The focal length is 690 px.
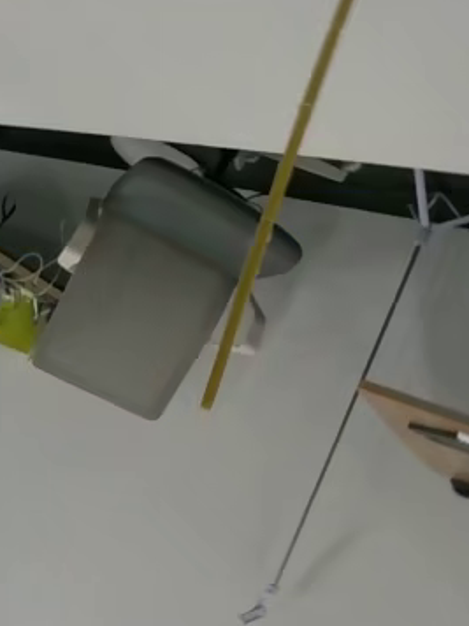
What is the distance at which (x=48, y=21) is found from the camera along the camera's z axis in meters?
0.579

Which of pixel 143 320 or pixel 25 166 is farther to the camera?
pixel 25 166

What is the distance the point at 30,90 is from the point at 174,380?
1408 millimetres

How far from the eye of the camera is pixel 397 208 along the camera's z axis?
2211 millimetres

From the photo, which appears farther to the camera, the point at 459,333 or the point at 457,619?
the point at 459,333

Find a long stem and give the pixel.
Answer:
(308, 111)

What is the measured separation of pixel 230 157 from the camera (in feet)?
6.429

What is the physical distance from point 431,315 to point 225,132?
61.34 inches

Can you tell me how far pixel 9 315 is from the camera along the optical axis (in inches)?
103.74

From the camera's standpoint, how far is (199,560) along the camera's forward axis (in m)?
2.070

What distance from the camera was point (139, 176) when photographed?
1661 millimetres

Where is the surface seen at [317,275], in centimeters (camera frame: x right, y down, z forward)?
(27.0, -12.1, 228.5)

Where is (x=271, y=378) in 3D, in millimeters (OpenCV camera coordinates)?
(118, 214, 2206)

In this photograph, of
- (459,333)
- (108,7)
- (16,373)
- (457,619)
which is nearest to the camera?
(108,7)

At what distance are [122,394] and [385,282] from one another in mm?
883

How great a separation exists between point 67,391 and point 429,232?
140.4cm

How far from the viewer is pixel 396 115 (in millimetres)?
494

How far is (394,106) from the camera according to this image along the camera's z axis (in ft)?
1.594
